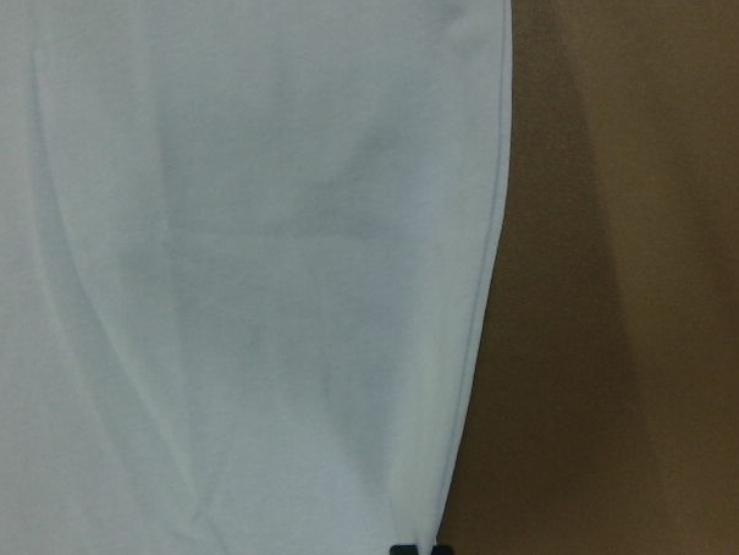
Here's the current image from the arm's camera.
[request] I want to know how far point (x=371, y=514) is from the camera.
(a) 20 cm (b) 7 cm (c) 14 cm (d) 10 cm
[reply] a
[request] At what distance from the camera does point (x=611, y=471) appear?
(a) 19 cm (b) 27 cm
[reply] a
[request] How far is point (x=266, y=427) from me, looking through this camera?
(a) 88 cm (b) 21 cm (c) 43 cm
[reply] b
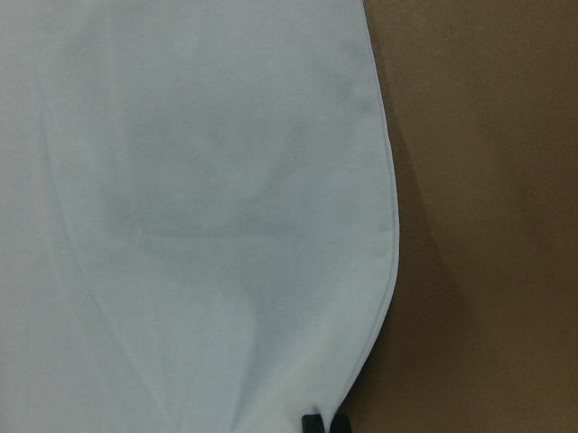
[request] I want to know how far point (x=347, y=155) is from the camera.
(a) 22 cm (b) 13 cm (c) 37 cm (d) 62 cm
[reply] a
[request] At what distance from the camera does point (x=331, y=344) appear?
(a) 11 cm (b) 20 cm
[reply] b
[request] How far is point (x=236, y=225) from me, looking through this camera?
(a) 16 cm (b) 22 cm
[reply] b
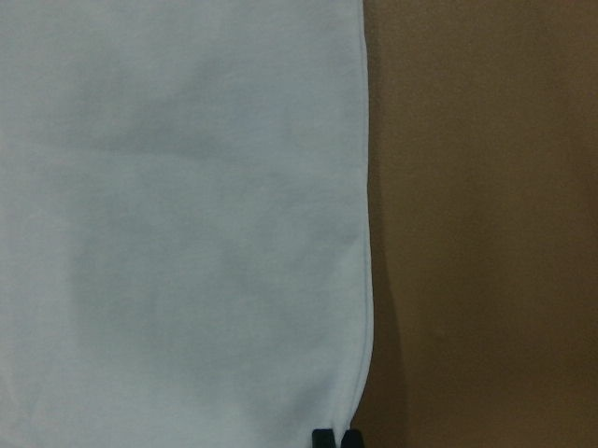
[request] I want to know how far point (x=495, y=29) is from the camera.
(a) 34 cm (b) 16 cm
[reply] b
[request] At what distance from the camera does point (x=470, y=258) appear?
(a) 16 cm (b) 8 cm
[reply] a
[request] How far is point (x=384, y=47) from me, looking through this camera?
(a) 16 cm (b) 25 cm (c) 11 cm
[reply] a
